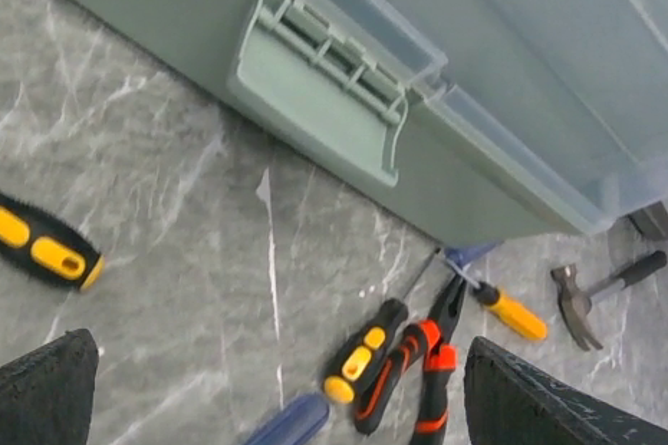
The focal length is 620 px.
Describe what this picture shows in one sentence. Several hand tools, including screwdrivers, pliers and a hammer, lie on a grey marbled surface beside a grey-green plastic container.
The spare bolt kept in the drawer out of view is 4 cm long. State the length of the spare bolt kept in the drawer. The spare bolt is 4 cm long.
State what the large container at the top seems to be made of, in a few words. Hard plastic
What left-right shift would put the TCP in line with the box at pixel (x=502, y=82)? 96 millimetres to the right
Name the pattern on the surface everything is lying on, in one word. Marble
